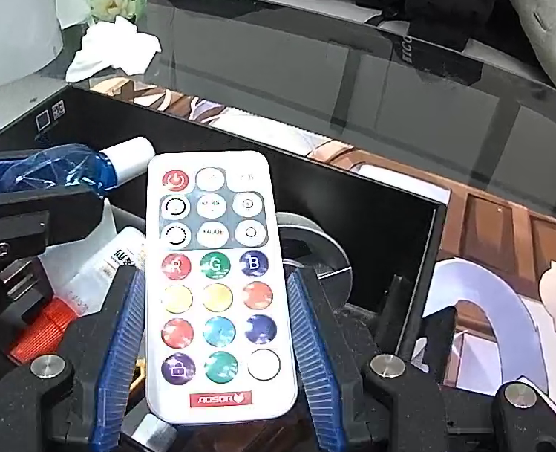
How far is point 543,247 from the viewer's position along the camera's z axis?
0.829 feet

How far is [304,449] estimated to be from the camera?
0.16 meters

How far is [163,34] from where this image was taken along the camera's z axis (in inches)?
16.62

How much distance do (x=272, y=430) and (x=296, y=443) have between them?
26 mm

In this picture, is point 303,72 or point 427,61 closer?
point 303,72

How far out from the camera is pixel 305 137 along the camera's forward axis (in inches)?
12.13

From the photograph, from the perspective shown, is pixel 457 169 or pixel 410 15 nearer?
pixel 457 169

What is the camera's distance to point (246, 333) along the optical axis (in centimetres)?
12.1

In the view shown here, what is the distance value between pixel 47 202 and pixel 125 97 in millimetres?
234

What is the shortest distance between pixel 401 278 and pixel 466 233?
95 mm

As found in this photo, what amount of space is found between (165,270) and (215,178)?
1.35 inches

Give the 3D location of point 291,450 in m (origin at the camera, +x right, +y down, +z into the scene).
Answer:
(0.007, 0.087, 0.161)

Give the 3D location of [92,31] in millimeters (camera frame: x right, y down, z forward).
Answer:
(-162, -171, 353)

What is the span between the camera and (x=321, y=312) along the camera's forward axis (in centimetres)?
10.6

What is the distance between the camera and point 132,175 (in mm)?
152

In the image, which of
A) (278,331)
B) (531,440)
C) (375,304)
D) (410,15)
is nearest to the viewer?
(531,440)

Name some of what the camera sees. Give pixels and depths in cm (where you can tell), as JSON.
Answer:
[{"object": "tape roll", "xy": [314, 241], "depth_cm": 17.0}, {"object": "white remote", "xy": [214, 286], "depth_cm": 12.6}, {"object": "red cap", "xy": [47, 327], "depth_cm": 16.4}, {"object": "small clear-blue bottle", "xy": [65, 175]}, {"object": "black open box", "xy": [377, 208], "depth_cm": 16.9}]

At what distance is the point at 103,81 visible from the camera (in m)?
0.34
